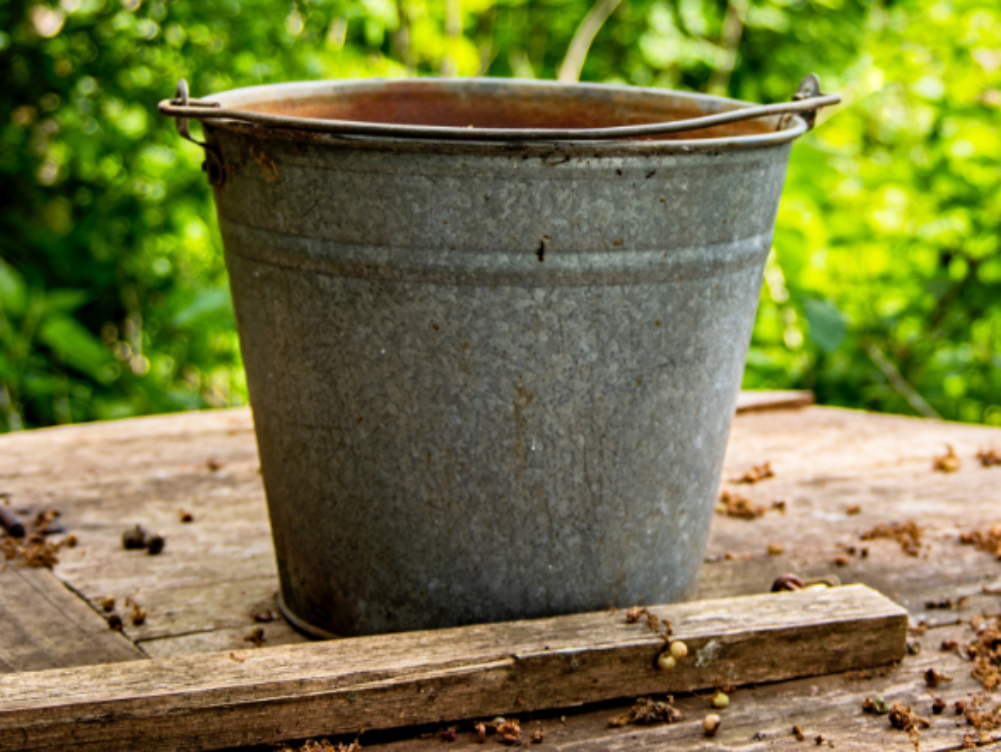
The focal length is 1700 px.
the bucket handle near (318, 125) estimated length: 0.309 m
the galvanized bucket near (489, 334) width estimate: 0.298 m
